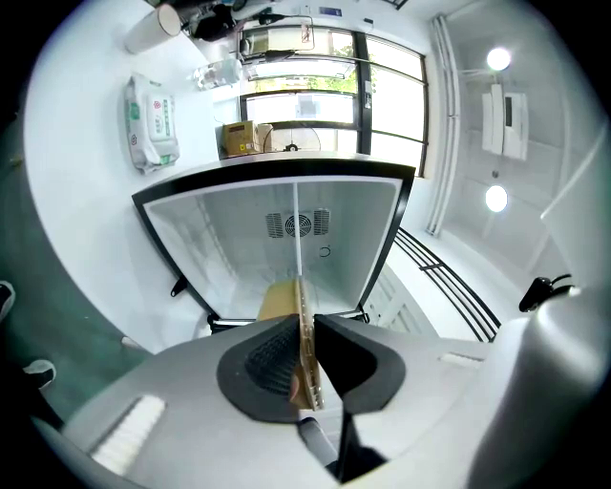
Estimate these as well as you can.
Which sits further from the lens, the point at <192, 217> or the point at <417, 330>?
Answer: The point at <417, 330>.
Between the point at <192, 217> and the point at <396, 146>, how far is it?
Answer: 3.73 metres.
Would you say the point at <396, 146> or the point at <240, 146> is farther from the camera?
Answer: The point at <396, 146>.
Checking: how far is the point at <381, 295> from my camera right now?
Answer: 2.22 metres.
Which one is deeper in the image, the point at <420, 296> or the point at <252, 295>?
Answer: The point at <420, 296>.
